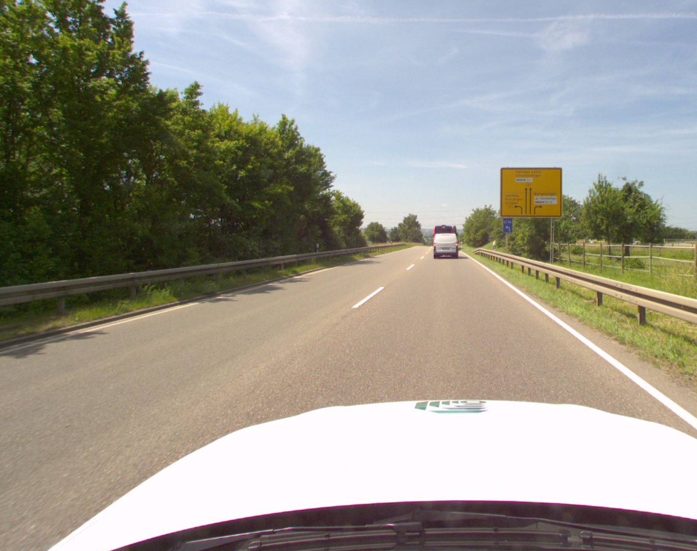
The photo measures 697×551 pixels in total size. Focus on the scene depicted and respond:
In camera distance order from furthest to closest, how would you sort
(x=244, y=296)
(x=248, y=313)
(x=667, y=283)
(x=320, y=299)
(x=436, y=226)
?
1. (x=436, y=226)
2. (x=244, y=296)
3. (x=320, y=299)
4. (x=248, y=313)
5. (x=667, y=283)

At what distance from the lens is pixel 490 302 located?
9808mm

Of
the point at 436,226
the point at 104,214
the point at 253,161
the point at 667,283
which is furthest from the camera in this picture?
the point at 436,226

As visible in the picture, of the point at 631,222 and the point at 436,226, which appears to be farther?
the point at 436,226

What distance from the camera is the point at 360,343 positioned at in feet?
21.9

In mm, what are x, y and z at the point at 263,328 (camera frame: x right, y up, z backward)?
(-1382, -892, -8313)

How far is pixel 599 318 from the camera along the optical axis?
6816 millimetres

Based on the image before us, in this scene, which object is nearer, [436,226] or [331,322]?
[331,322]

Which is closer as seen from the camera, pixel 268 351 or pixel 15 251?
pixel 268 351

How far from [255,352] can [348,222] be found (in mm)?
43319

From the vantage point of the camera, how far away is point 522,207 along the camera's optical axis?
2486cm

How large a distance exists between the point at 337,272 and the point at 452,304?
452 inches

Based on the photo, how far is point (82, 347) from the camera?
778 centimetres

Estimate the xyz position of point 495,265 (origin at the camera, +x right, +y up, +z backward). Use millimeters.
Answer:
(7149, 413, -20345)

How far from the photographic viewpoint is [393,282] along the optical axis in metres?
15.4

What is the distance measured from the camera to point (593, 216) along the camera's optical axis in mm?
26723

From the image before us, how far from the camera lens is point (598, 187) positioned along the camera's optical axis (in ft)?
86.2

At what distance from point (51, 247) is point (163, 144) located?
4.29m

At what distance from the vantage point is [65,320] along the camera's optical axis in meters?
9.77

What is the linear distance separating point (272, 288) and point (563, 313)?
381 inches

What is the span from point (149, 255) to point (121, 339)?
11.1 m

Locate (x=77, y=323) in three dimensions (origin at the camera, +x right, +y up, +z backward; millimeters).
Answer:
(-4778, -803, -9466)

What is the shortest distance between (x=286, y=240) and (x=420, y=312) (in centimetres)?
1961
